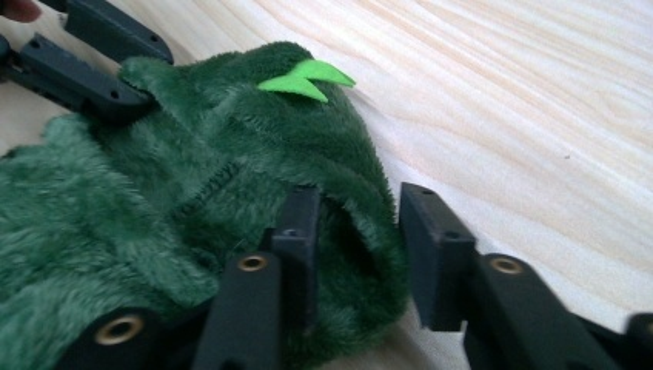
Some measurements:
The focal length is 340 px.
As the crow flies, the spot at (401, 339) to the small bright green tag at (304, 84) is 3.3 inches.
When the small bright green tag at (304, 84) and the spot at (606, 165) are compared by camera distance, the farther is the spot at (606, 165).
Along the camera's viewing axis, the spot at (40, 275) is 3.1 inches out.
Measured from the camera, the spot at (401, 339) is 4.1 inches away.
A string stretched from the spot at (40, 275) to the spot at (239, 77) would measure 2.8 inches.
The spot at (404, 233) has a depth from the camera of 3.7 inches.
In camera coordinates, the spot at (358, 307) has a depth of 3.4 inches.
